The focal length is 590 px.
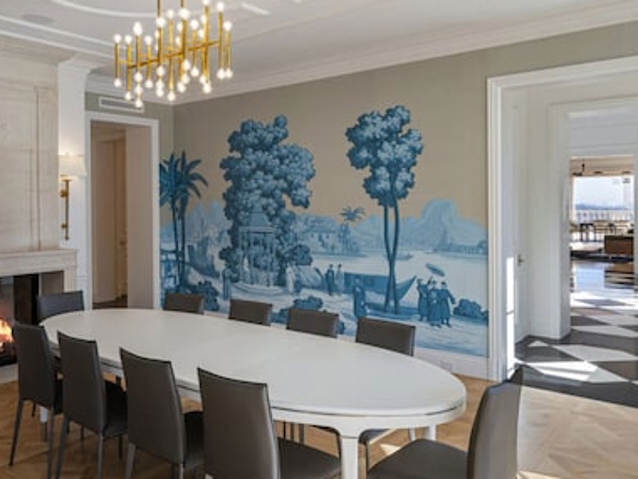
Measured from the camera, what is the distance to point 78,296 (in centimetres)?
467

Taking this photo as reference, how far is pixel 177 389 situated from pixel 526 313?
4.97 m

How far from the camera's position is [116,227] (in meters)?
8.97

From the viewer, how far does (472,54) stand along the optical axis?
4959mm

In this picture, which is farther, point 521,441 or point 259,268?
point 259,268

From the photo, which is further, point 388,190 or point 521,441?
point 388,190

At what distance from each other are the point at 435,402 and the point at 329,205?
3.80 metres

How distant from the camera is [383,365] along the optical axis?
2881mm

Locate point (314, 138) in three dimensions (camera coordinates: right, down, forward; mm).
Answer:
(-43, -1055, 6093)

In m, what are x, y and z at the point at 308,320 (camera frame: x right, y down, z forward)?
(-0.07, 0.51, 3.79)

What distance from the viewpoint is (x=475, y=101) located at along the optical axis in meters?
4.97

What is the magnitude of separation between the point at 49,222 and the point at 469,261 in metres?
3.84

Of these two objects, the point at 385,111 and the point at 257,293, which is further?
the point at 257,293

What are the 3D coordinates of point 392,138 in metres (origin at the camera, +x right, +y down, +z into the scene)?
(0.69, -0.95, 5.50)

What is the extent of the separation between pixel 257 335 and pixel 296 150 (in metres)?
3.13

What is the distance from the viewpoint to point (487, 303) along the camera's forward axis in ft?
16.5

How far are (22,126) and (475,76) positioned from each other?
403 cm

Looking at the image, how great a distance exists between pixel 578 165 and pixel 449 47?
13093mm

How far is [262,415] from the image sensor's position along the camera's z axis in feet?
7.36

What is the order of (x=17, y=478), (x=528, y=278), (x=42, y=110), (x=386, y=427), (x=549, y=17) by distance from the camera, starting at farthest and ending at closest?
(x=528, y=278), (x=42, y=110), (x=549, y=17), (x=17, y=478), (x=386, y=427)

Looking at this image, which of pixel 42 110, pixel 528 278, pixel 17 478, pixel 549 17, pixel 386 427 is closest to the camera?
pixel 386 427

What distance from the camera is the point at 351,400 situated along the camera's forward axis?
238cm

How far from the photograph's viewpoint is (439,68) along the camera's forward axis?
203 inches
